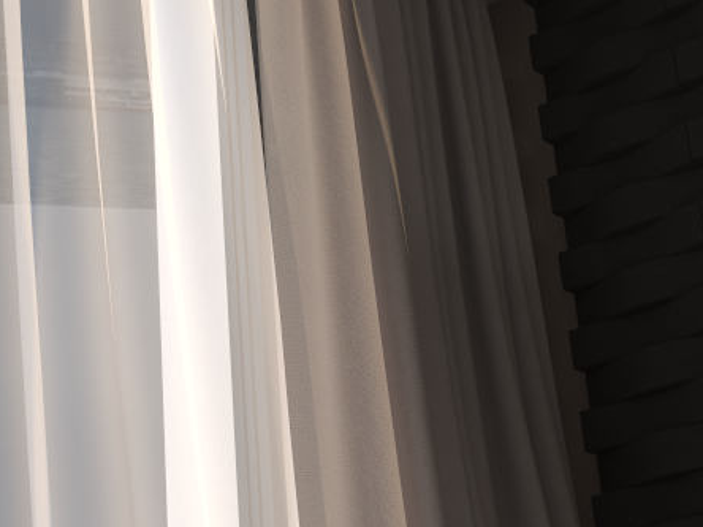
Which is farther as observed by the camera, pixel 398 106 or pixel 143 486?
pixel 398 106

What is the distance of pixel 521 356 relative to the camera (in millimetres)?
3211

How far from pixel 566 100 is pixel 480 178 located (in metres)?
0.31

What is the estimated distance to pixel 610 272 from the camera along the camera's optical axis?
3243mm

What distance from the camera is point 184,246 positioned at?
8.00 feet

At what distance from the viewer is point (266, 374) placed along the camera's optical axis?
2.47m

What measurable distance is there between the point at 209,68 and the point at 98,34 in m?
0.23

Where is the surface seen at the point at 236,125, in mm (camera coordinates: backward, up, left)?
(-2636, 252, 204)

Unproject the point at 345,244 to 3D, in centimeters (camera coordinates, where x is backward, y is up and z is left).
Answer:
(-271, 4, 1)

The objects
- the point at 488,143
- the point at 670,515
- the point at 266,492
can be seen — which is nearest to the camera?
the point at 266,492

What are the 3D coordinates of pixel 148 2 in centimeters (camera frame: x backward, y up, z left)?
(-244, 44, 33)

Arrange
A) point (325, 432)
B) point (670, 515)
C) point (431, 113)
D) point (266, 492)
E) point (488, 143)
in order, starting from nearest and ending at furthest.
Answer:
point (266, 492) < point (325, 432) < point (670, 515) < point (431, 113) < point (488, 143)

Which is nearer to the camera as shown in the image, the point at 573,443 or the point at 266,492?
the point at 266,492

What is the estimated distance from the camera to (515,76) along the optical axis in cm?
367

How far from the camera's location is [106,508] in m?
2.04

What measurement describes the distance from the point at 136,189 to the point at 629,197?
1.33 m

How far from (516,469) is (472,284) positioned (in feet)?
1.48

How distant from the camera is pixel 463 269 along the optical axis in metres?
3.18

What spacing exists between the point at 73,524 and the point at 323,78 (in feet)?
3.77

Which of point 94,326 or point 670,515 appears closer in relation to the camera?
point 94,326

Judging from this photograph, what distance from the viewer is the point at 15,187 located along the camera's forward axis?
203 centimetres

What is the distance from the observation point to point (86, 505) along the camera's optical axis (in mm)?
2038

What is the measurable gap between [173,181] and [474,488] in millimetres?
855
